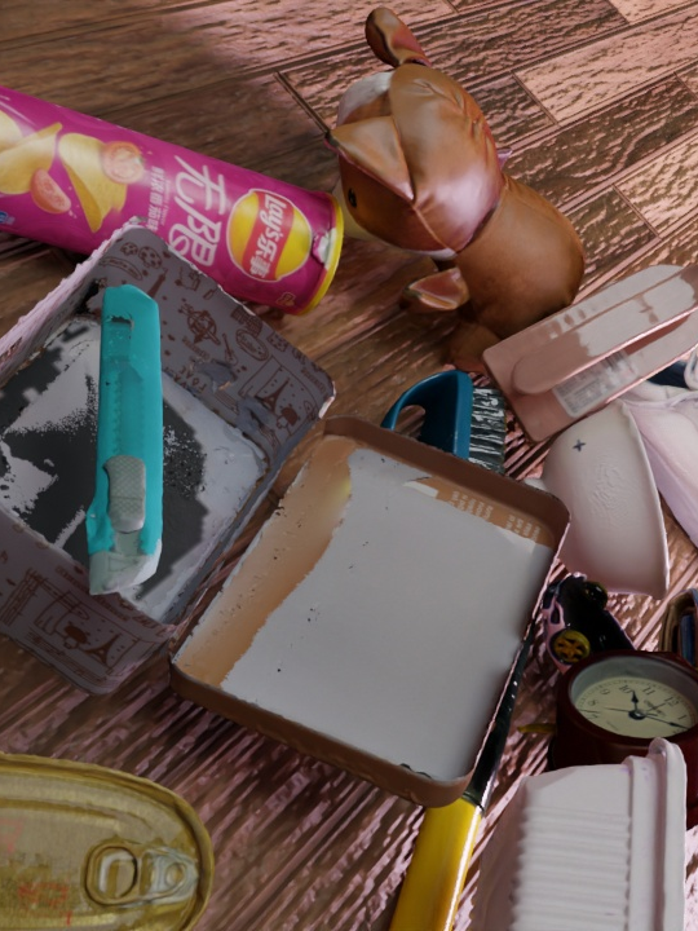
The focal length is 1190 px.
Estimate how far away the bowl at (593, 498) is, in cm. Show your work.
Opposite edges: (580, 420), (660, 599)
True size ≈ 11.2 cm
Size in pixels = √((660 - 580)² + (599 - 420)²) = 196 px
Depth = focal length · true size / size in pixels = 1190 · 11.2 / 196 = 68.0 cm
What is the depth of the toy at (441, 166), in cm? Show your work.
Opposite edges: (364, 25), (570, 303)
True size ≈ 20.5 cm
Size in pixels = √((570 - 364)² + (303 - 25)²) = 346 px
Depth = focal length · true size / size in pixels = 1190 · 20.5 / 346 = 70.5 cm
